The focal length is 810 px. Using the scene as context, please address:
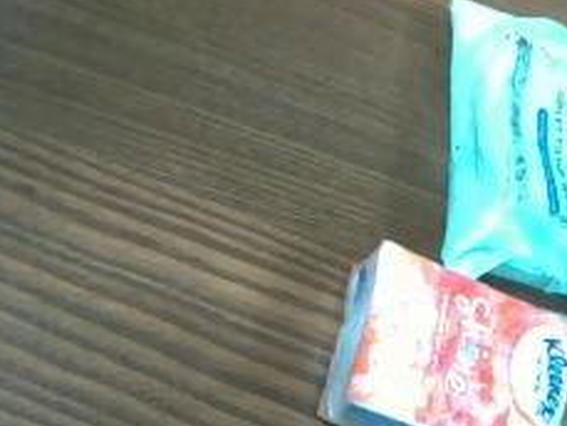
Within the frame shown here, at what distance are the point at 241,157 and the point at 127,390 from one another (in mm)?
87

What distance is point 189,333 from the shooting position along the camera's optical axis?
0.246 meters

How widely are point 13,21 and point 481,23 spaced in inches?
6.94

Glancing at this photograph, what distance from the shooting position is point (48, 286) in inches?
9.38

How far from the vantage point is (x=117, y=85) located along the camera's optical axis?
0.272m

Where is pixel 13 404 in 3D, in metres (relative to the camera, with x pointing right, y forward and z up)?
(-0.073, 0.223, -0.052)

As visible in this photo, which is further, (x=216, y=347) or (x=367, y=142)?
(x=367, y=142)

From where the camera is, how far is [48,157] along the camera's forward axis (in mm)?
254

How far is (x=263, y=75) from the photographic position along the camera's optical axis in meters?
0.293

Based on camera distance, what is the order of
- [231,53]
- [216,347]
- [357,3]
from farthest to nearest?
1. [357,3]
2. [231,53]
3. [216,347]

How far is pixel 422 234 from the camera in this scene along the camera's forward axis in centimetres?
28.8

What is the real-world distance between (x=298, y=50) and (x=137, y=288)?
0.369ft

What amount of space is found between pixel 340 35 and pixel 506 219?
0.325 feet

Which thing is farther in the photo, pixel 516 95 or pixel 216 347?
pixel 516 95

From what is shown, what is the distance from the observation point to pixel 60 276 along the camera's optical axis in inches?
9.46

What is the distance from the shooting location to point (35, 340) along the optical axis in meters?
0.231

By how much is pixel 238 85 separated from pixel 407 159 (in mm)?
68

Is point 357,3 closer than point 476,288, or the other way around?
point 476,288

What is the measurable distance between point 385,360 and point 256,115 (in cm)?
10.1

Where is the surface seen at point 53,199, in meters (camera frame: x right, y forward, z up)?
(-0.070, 0.249, 0.004)

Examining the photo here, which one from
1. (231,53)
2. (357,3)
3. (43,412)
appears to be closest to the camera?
(43,412)

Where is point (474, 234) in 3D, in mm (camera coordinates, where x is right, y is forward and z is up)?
(65, 269, -7)

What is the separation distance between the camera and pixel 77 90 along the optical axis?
26.6 centimetres
